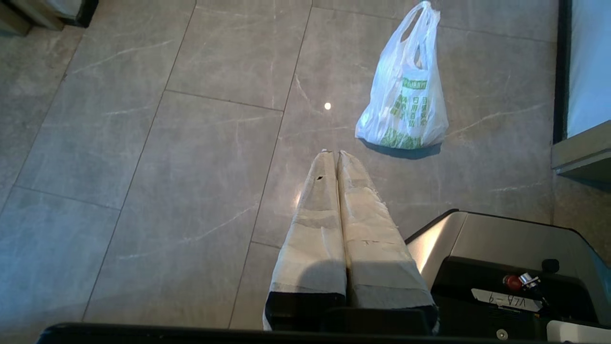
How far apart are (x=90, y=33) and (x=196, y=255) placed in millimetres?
872

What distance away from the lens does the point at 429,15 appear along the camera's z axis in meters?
0.755

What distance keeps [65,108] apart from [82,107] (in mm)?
57

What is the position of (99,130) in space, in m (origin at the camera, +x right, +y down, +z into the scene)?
(-0.659, -0.147, 0.984)

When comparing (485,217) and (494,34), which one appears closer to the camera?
(485,217)

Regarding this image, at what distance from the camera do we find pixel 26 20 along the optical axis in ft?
3.517

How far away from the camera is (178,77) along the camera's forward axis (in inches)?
39.95

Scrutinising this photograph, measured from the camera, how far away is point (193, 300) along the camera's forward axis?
84.9 cm

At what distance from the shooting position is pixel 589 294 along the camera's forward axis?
0.566 metres

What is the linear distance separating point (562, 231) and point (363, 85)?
0.647 meters

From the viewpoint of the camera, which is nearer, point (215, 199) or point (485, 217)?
point (485, 217)

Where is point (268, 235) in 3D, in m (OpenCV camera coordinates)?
(-0.104, 0.171, 0.891)

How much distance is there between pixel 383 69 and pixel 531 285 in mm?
605

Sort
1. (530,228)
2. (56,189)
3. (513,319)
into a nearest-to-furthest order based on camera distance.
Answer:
1. (513,319)
2. (530,228)
3. (56,189)

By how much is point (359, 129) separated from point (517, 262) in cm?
50.9

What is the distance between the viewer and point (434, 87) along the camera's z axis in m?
0.746

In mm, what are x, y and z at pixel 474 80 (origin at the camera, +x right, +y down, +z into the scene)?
(537, -302, 969)

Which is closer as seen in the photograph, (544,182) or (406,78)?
(406,78)

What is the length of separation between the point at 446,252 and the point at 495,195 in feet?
1.316

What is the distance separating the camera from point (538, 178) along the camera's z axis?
88.2 centimetres

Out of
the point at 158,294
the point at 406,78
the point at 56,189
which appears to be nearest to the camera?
the point at 406,78

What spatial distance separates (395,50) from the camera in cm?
81.0

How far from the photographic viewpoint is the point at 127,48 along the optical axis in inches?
41.35
